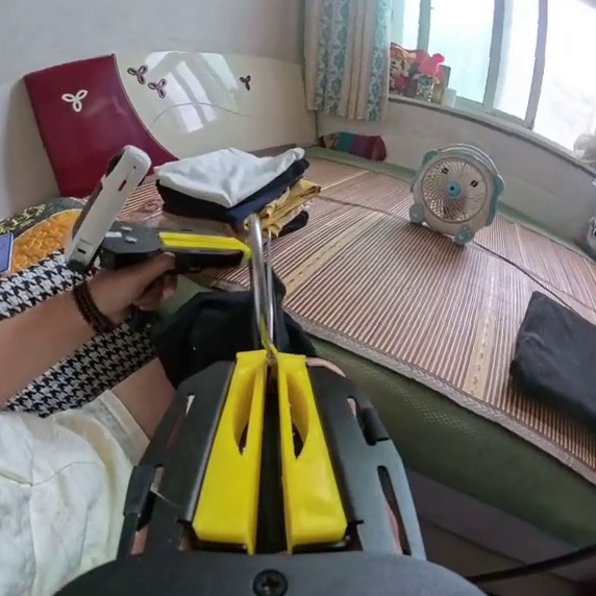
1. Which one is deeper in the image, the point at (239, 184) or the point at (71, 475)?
My answer is the point at (239, 184).
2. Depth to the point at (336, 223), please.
Maybe 108.6 cm.
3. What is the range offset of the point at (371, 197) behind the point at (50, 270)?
Depth difference is 83.7 cm.
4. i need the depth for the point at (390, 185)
Roughly 164.3 cm.
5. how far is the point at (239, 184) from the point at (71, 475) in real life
roughly 74.6 cm
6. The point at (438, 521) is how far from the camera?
Close to 72.0 cm.
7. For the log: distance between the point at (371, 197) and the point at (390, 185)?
About 33.4 cm apart.
